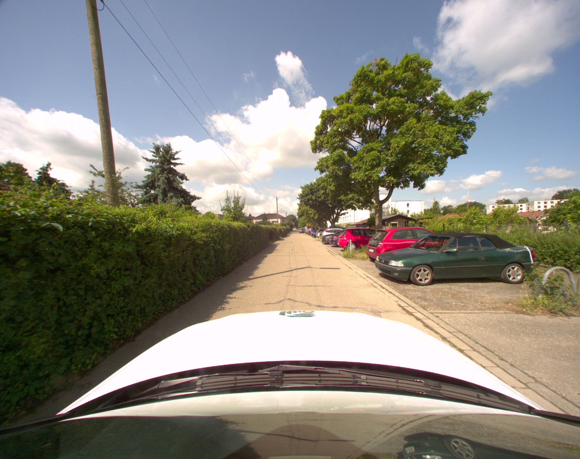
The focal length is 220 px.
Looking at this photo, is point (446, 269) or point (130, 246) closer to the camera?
point (130, 246)

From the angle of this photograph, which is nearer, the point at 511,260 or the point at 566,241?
the point at 511,260

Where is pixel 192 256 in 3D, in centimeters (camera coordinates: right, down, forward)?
(-243, 66, 520)

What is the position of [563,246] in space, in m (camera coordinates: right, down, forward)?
(8.86, 0.60, 7.13)

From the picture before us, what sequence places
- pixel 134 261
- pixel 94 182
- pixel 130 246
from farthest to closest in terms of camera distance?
pixel 94 182
pixel 134 261
pixel 130 246

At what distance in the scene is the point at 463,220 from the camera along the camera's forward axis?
51.0ft

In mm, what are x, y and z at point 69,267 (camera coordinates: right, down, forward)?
(-2590, 452, 2506)

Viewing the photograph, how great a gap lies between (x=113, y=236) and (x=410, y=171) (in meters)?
8.83

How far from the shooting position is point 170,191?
27643mm

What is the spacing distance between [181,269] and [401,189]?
12.3 meters

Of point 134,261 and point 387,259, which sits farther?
point 387,259

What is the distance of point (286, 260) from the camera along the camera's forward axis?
33.6ft

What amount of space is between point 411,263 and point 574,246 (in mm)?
5899

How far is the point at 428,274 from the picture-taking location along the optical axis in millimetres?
5752

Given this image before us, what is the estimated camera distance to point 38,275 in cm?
211

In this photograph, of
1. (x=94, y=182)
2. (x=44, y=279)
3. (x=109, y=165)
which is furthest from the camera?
(x=94, y=182)

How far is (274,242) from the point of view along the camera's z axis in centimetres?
2372

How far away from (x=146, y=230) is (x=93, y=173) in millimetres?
14821

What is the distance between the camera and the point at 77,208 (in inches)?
104

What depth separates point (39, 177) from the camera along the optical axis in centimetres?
2406

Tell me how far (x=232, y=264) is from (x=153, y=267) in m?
4.76

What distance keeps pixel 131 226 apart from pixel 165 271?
120 cm

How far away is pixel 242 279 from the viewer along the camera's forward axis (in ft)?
21.3
